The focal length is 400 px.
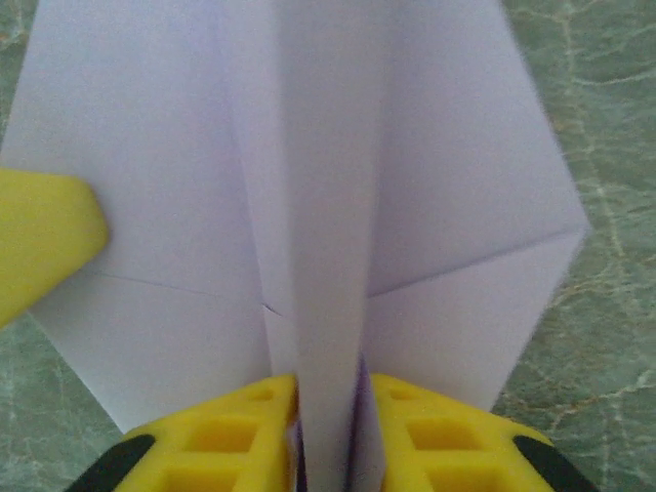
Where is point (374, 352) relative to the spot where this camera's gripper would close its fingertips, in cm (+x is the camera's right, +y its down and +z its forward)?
(1.0, -1.0, 0.1)

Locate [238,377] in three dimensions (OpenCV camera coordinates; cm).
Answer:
(-2.5, 3.5, 10.5)

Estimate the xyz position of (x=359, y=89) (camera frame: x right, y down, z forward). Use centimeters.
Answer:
(0.6, -3.6, 9.3)

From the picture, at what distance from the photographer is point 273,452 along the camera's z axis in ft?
0.20

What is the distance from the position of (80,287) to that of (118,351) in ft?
0.06

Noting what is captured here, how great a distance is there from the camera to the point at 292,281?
0.328 feet

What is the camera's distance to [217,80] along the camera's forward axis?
0.335 ft

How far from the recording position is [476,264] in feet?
0.28

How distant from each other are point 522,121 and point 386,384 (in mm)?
62

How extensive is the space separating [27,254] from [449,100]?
0.283 feet

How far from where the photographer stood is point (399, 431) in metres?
0.07

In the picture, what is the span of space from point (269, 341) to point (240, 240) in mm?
27

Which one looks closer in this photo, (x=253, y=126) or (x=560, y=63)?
(x=560, y=63)

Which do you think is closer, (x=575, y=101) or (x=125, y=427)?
(x=575, y=101)

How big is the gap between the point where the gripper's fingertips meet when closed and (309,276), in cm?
2.8

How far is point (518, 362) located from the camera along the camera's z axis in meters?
0.09

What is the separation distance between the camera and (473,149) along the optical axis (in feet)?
0.28

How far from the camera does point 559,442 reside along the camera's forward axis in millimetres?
84

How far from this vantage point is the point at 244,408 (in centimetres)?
7.3

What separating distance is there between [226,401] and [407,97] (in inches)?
2.91

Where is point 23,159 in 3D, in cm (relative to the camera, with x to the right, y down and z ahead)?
(-8.5, -2.3, 11.0)

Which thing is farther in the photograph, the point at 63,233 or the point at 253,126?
the point at 253,126

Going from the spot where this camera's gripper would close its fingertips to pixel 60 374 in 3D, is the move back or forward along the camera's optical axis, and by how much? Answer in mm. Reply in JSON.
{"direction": "forward", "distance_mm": 30}

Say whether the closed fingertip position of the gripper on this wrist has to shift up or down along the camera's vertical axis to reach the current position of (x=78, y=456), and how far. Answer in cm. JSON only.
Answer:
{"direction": "down", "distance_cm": 3.1}

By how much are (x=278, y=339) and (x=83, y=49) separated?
9.1 cm
